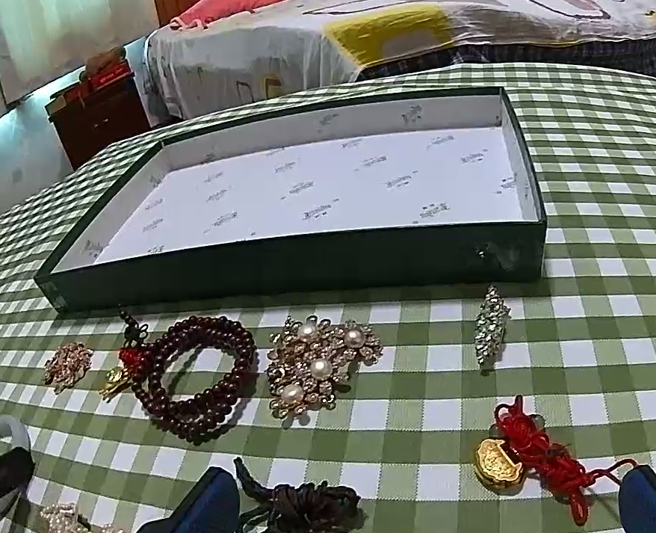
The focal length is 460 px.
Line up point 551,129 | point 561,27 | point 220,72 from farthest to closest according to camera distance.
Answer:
point 220,72
point 561,27
point 551,129

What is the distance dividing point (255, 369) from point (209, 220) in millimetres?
162

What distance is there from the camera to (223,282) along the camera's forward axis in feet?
0.83

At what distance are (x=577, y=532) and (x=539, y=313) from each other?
4.06 inches

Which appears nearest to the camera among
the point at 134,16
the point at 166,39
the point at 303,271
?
the point at 303,271

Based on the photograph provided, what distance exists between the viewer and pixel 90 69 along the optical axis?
1.92 meters

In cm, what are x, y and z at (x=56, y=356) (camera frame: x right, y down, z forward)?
(-17.9, 4.8, 25.7)

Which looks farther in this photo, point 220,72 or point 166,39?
point 166,39

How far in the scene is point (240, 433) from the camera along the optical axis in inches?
7.16

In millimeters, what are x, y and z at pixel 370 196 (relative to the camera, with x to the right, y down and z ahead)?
(27, -47, 304)

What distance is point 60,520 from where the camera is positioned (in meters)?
0.15

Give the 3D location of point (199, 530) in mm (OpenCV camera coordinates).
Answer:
(-31, 55, 86)

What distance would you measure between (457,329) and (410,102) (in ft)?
0.79

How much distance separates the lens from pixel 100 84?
1925 mm

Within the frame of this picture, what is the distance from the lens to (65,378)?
0.24 m

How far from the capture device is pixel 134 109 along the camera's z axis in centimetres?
204.2

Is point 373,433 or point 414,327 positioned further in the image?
point 414,327

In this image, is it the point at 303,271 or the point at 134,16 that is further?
the point at 134,16

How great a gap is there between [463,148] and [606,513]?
28.0 centimetres

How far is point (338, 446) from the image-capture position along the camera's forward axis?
6.52 inches

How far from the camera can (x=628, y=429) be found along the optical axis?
135 mm

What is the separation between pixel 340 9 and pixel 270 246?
78.1 cm

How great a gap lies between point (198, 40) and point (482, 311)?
1379 mm
